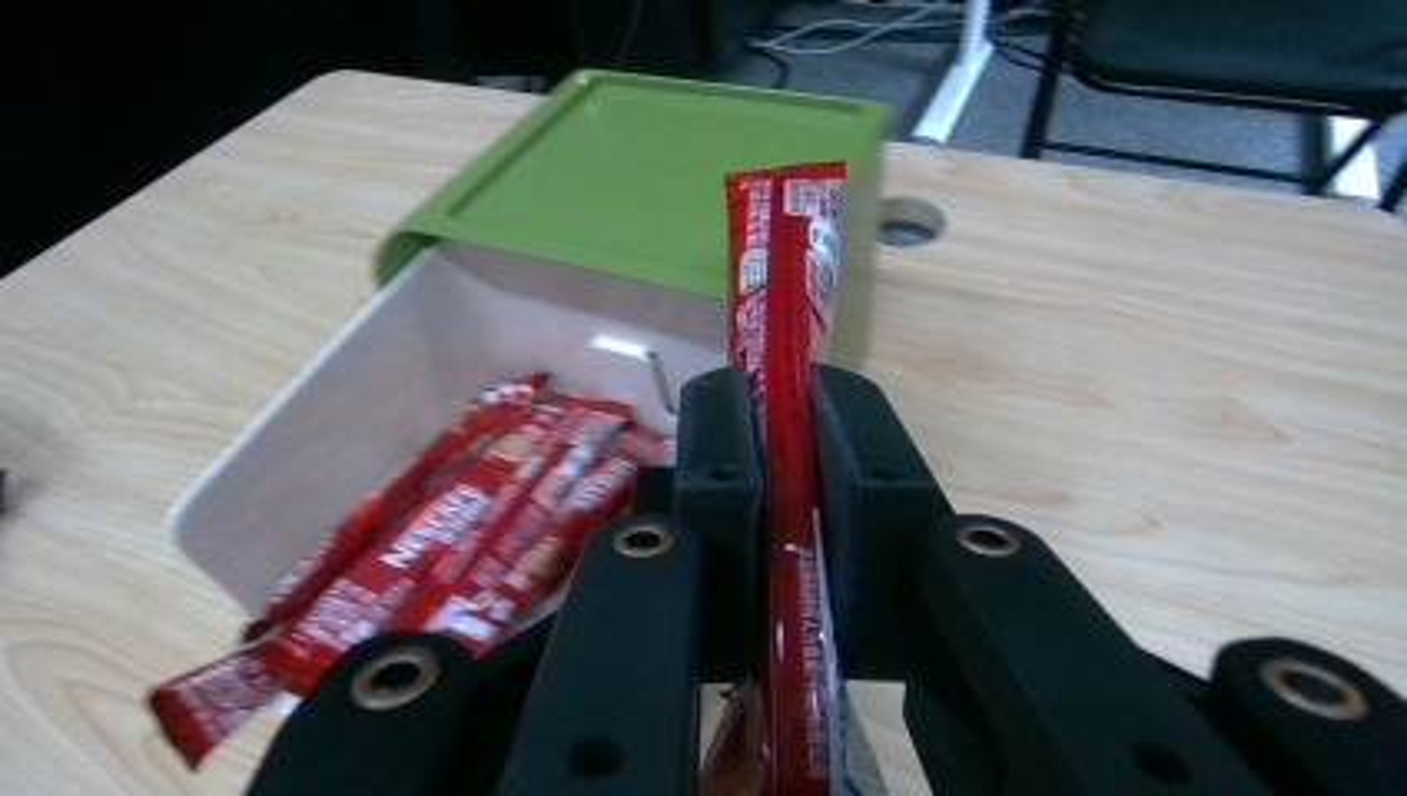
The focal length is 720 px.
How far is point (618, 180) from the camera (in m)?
0.25
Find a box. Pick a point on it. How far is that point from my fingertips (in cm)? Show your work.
Where the fingertips would meet: pixel (758, 452), depth ≈ 11.2 cm
Box: pixel (555, 266), depth ≈ 24.1 cm
Ahead = object depth - fingertip depth = 24.1 - 11.2 = 12.9 cm
Right of the fingertips ≈ -5.7 cm
Down from the fingertips ≈ -5.3 cm
Straight-line distance = √(ahead² + right² + down²) = √(12.9² + (-5.7)² + (-5.3)²) = 15.1 cm
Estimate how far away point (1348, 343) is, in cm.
32.9
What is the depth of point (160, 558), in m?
0.32
